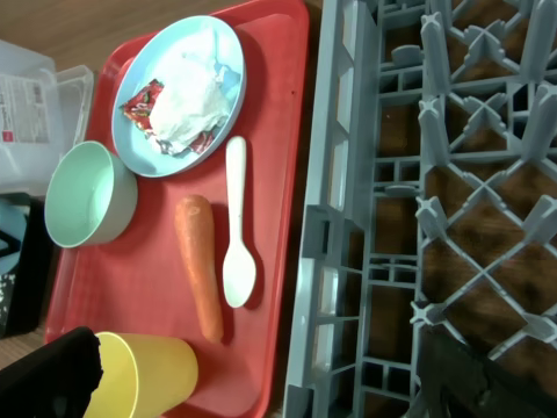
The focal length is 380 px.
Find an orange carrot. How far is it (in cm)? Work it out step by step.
Position in the image: (195, 224)
Endpoints: (192, 195), (204, 336)
Size in the image = sqrt((204 - 192)^2 + (336 - 195)^2) = 142 px
Actual size ≈ 12.3 cm
Distance = focal length * actual size / size in the image = 380 * 12.3 / 142 = 32.9 cm
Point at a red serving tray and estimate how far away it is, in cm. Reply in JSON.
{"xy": [123, 292], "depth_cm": 40.2}
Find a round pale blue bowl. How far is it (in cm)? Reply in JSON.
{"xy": [153, 164], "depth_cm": 41.7}
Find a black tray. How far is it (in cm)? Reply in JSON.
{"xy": [22, 283], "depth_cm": 47.0}
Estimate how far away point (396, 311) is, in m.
0.261
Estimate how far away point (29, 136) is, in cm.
44.3
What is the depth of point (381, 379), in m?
0.250
